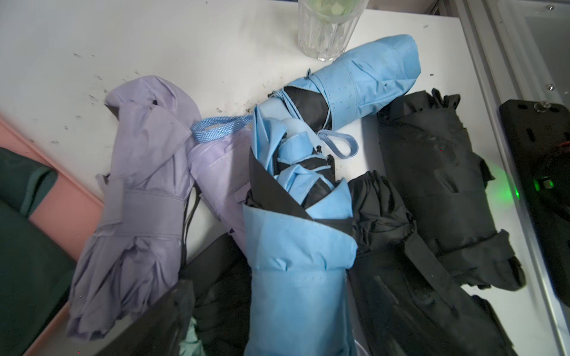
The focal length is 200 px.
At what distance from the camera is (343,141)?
0.222 m

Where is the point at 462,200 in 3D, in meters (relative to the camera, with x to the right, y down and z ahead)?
(0.137, 0.019, 0.151)

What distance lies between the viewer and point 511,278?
13.6 cm

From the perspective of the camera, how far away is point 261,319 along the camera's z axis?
0.308ft

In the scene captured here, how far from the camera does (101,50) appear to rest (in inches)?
10.20

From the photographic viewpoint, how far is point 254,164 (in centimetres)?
11.8

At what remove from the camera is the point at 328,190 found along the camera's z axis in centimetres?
11.0

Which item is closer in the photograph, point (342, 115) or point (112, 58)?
point (342, 115)

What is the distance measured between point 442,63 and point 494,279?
0.254 metres

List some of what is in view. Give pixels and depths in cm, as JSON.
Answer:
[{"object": "blue umbrella", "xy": [296, 262], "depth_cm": 9.4}]

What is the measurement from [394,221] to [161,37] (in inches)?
13.43

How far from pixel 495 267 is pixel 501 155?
5.99 inches

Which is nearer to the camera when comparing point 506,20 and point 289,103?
point 289,103

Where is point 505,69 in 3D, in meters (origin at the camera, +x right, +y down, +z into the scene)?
(0.298, -0.130, 0.265)

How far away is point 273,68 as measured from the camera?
25.5cm

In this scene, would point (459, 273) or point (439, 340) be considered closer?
point (439, 340)

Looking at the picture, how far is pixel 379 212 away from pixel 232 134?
124 mm

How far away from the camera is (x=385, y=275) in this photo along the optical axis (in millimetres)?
126
